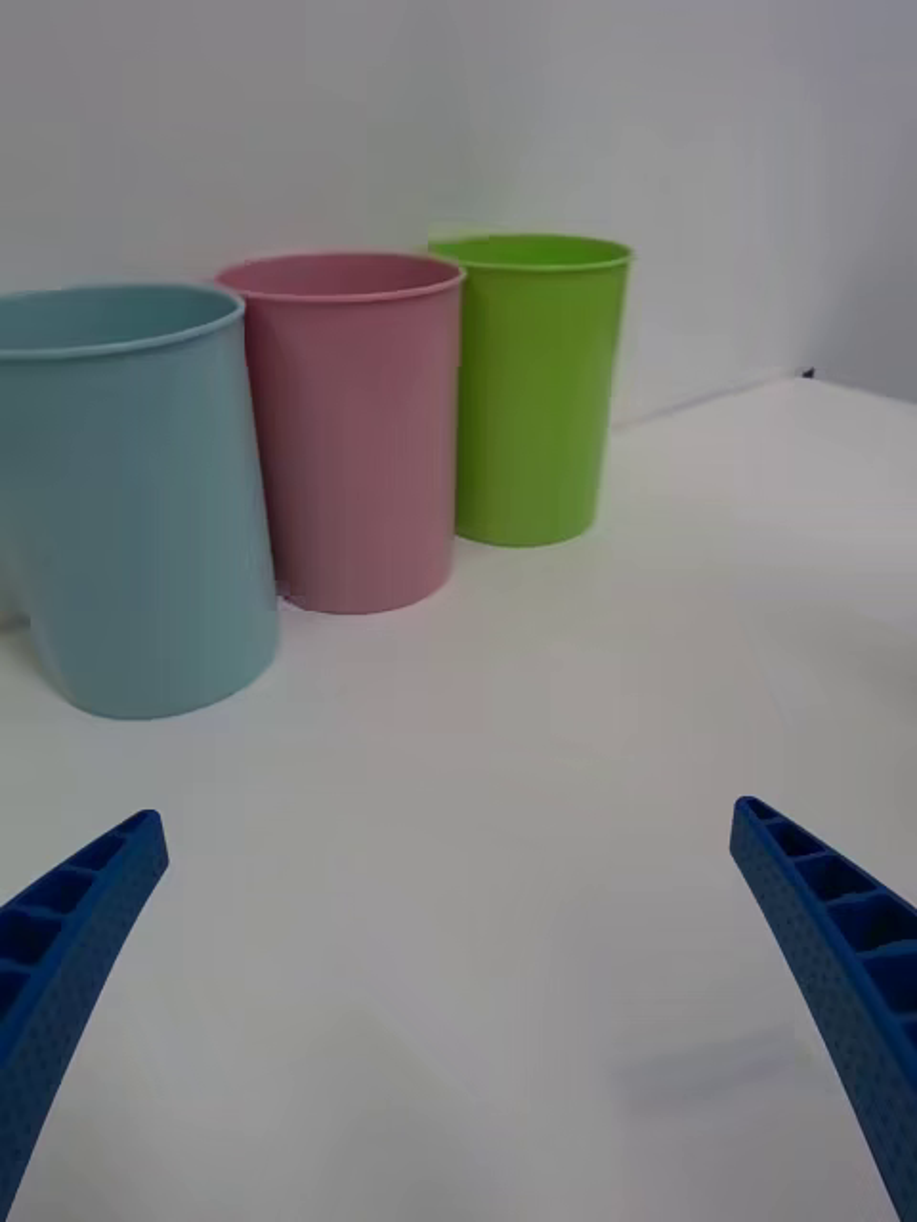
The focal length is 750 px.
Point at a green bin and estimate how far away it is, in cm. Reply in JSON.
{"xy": [539, 337], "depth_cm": 53.7}
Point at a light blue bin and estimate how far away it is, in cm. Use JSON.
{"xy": [134, 531], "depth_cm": 39.2}
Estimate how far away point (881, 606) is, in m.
0.562
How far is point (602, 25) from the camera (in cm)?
60.8
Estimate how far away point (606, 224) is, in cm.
70.8
